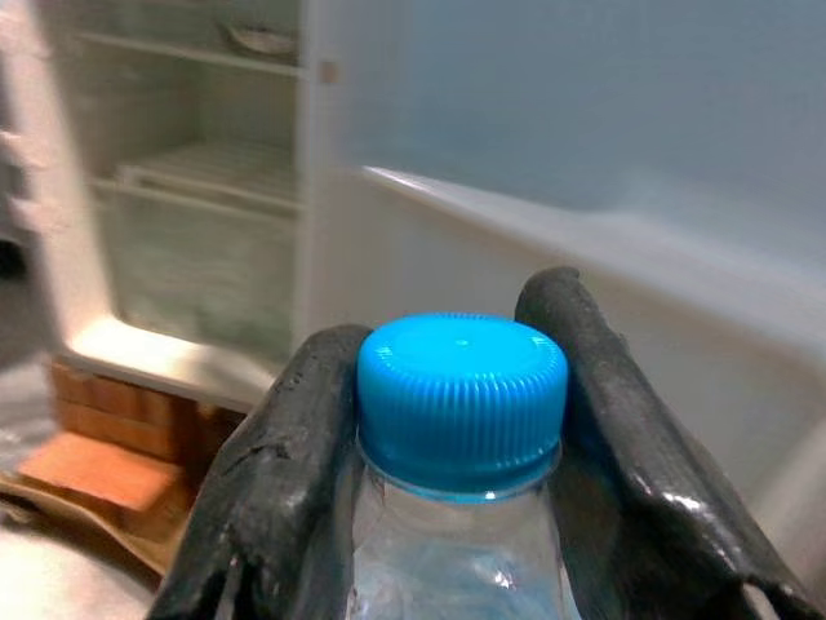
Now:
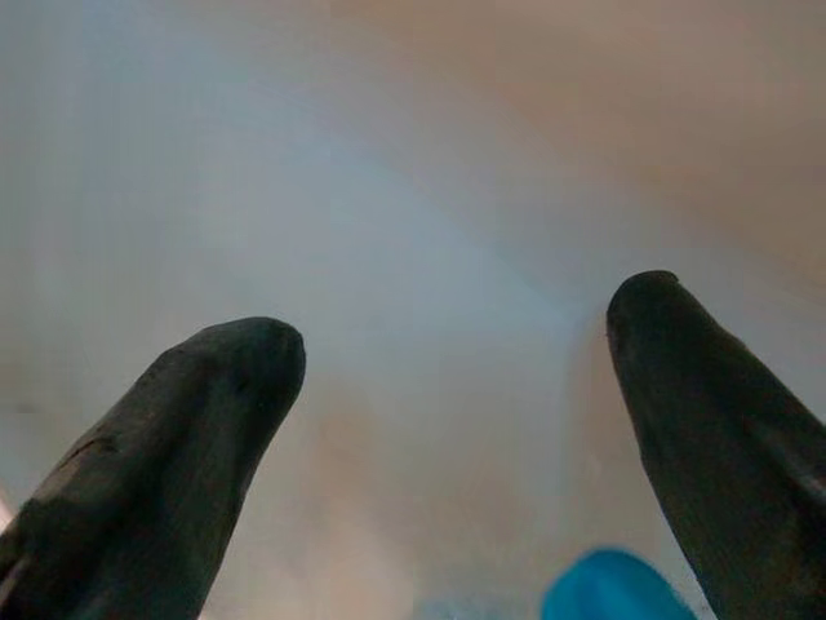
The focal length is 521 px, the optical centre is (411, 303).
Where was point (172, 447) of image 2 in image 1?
on the gripper
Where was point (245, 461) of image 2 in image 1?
on the gripper
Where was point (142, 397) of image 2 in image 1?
on the gripper
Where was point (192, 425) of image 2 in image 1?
on the gripper
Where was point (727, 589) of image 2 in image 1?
on the gripper
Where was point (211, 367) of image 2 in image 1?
on the gripper
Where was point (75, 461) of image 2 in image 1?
on the gripper
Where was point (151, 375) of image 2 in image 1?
on the gripper
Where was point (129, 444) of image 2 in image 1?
on the gripper
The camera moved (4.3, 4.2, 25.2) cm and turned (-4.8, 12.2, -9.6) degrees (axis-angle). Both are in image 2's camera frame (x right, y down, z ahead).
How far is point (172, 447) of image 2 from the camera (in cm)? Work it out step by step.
Same point in image 1: it moves with the camera, so can't triangulate
Estimated depth ≈ 6.1 cm
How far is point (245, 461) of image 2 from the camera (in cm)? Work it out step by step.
Same point in image 1: it moves with the camera, so can't triangulate
Estimated depth ≈ 8.0 cm
